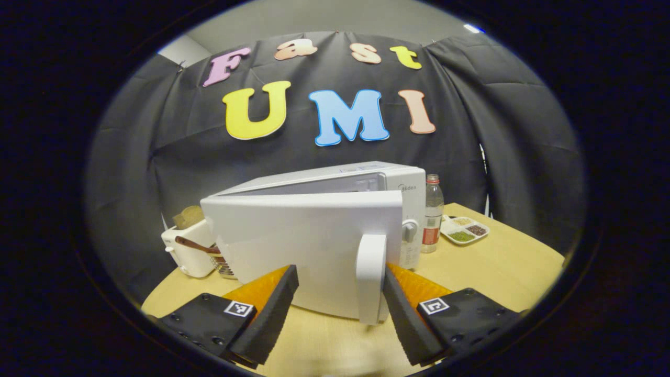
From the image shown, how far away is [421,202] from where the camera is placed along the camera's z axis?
279 mm

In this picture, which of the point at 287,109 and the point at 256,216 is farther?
the point at 287,109

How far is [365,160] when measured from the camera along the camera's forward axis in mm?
742

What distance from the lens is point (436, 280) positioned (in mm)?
282

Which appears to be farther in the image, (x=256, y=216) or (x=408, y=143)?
(x=408, y=143)

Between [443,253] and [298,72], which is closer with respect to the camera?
[443,253]

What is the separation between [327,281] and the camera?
17.1cm

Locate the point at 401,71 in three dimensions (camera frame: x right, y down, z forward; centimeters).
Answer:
(41.0, -83.7, 71.0)

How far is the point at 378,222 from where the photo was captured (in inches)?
5.28

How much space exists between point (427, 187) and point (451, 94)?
94.5 centimetres

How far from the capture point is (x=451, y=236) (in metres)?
0.42

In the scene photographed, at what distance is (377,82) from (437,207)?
2.612 feet

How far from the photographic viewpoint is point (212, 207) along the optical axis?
19.6 cm

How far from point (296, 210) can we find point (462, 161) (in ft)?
3.32

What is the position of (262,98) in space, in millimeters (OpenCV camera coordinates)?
(-345, -505, 628)

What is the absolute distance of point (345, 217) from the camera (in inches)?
5.52

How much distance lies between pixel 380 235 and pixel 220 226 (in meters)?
0.22

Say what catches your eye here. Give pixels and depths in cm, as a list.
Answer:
- microwave (314, 230): 15.2 cm
